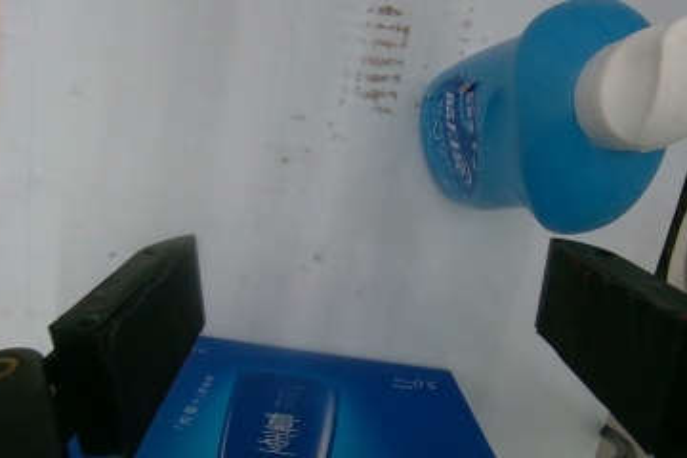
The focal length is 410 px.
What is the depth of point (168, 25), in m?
0.285
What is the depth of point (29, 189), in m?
0.303
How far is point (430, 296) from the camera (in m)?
0.317
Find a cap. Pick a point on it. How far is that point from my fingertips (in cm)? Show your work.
Where the fingertips would meet: at (366, 253), depth ≈ 11.2 cm
Cap: at (653, 81), depth ≈ 10.7 cm
Ahead = object depth - fingertip depth = 10.7 - 11.2 = -0.5 cm
Right of the fingertips ≈ 7.5 cm
Down from the fingertips ≈ -4.5 cm
Straight-line distance = √(ahead² + right² + down²) = √((-0.5)² + 7.5² + (-4.5)²) = 8.8 cm
